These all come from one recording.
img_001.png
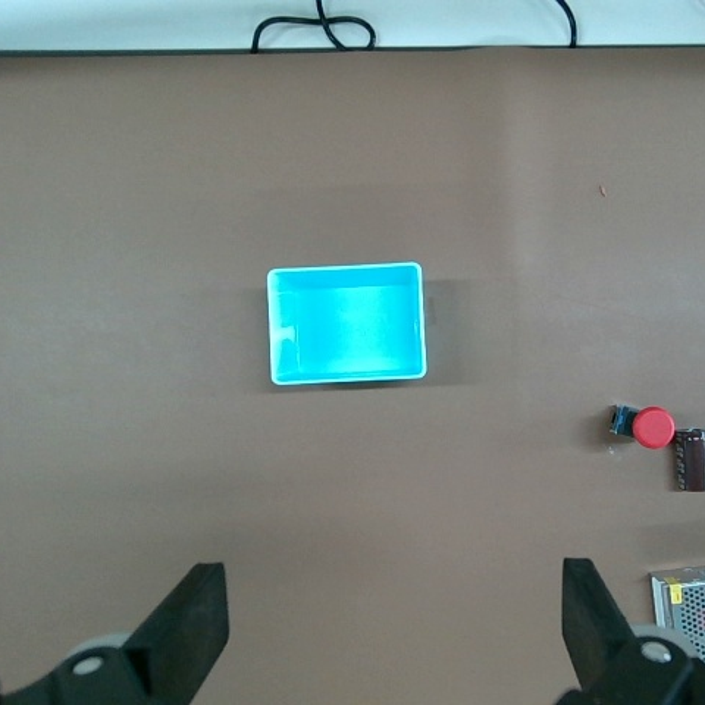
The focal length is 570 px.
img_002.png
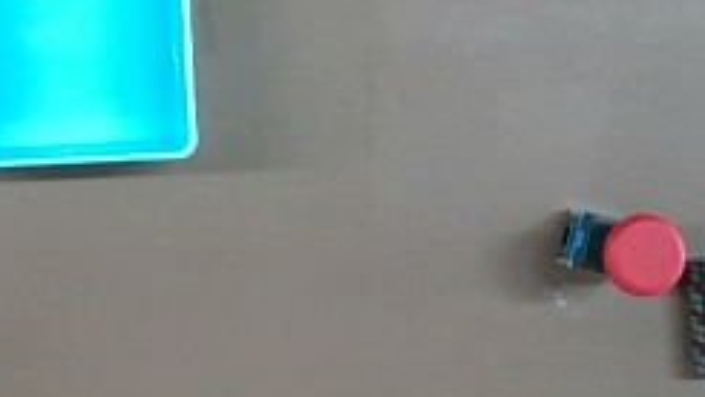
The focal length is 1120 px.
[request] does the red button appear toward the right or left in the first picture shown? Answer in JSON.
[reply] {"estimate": "right"}
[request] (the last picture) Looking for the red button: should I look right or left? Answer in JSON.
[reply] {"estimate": "right"}
